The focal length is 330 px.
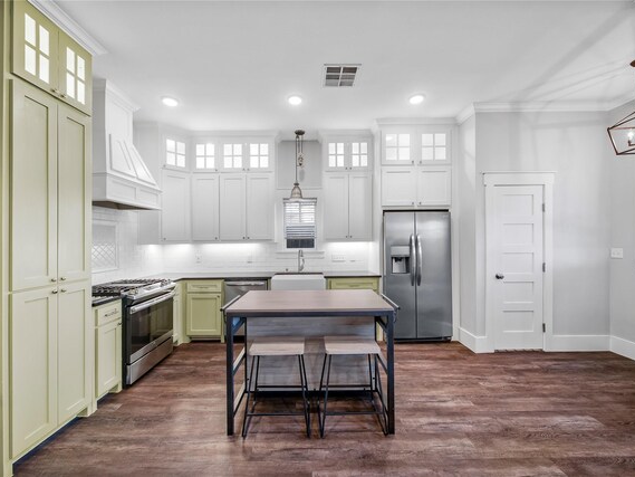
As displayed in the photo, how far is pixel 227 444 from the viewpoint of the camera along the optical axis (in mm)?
2264

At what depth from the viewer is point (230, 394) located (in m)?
2.33

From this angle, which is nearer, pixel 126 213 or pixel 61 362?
pixel 61 362

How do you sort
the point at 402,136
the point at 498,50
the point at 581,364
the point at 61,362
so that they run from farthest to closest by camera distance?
1. the point at 402,136
2. the point at 581,364
3. the point at 498,50
4. the point at 61,362

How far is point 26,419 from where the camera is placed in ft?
6.54

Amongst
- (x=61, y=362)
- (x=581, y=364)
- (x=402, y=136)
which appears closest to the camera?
(x=61, y=362)

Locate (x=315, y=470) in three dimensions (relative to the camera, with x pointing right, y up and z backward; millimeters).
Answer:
(-15, -1391, -2002)

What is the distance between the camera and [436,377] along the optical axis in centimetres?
336

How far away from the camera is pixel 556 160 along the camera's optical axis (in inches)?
161

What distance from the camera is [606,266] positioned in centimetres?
407

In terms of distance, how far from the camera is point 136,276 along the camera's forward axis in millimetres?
4407

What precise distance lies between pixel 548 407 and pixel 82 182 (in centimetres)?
409

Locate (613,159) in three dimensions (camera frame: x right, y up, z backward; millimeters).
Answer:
(3494, 937, -4036)

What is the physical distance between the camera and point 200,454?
2.16m

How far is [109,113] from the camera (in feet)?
11.0

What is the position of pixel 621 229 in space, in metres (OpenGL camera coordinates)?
(3.51, 0.10, -3.95)

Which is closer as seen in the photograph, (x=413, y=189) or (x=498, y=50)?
(x=498, y=50)

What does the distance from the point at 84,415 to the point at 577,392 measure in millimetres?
4182

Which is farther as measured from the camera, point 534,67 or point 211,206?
point 211,206

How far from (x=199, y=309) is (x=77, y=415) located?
6.49 feet

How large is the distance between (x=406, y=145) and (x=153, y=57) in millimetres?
3128

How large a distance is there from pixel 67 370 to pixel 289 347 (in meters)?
1.57

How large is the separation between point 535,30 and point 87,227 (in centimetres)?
377
